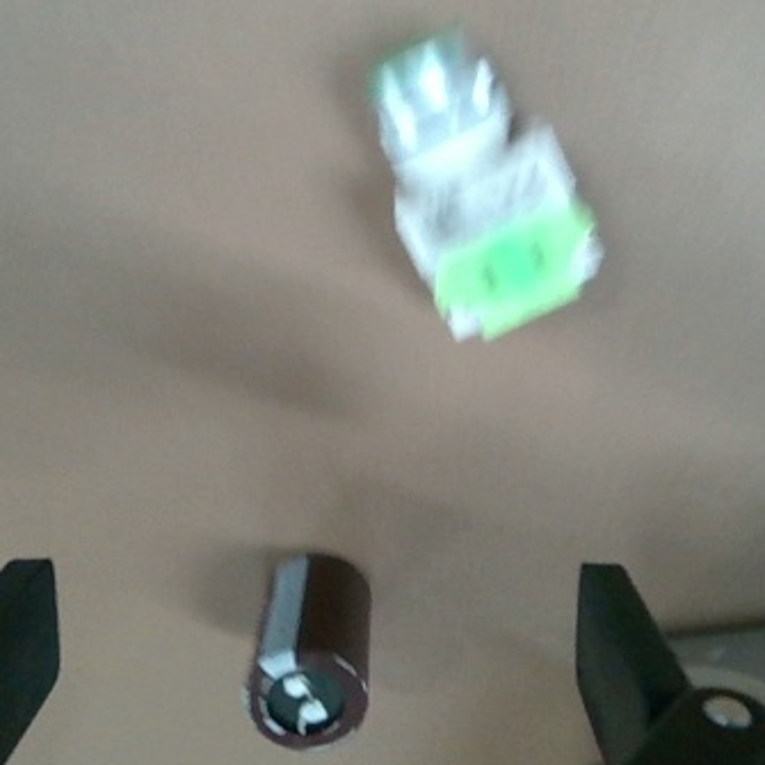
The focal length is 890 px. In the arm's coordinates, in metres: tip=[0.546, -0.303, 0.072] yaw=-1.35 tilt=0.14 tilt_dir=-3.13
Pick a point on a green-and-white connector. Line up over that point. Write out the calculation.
Green-and-white connector: at (489, 218)
Where the gripper would land: (341, 450)
Offset right in the image: about 0.035 m
Offset up in the image: about 0.068 m
Image right, in the arm's axes = (cos(yaw), sin(yaw)) = (cos(-1.35), sin(-1.35)) = (0.219, -0.976)
Image up, in the arm's axes = (-sin(yaw), cos(yaw)) = (0.976, 0.219)
Move = offset right * image right + offset up * image up = 0.035 * (0.219, -0.976) + 0.068 * (0.976, 0.219) = (0.074, -0.019) m
Goal = tip + move = (0.546, -0.303) + (0.074, -0.019) = (0.620, -0.322) m
Distance to move = sqrt(0.074^2 + (-0.019)^2) = 0.076 m
Lined up before moving (within 0.02 m)? 0.076 >= 0.02, so no
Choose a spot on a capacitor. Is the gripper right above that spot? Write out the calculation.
Capacitor: at (316, 683)
Where the gripper would land: (341, 450)
Offset right in the image: about -0.005 m
Offset up in the image: about -0.041 m
Image right, in the arm's axes = (cos(yaw), sin(yaw)) = (cos(-1.35), sin(-1.35)) = (0.219, -0.976)
Image up, in the arm's axes = (-sin(yaw), cos(yaw)) = (0.976, 0.219)
Move = offset right * image right + offset up * image up = -0.005 * (0.219, -0.976) + (-0.041) * (0.976, 0.219) = (-0.041, -0.004) m
Goal = tip + move = (0.546, -0.303) + (-0.041, -0.004) = (0.505, -0.307) m
Distance to move = sqrt((-0.041)^2 + (-0.004)^2) = 0.041 m
Lined up (within 0.02 m)? 0.041 >= 0.02, so no
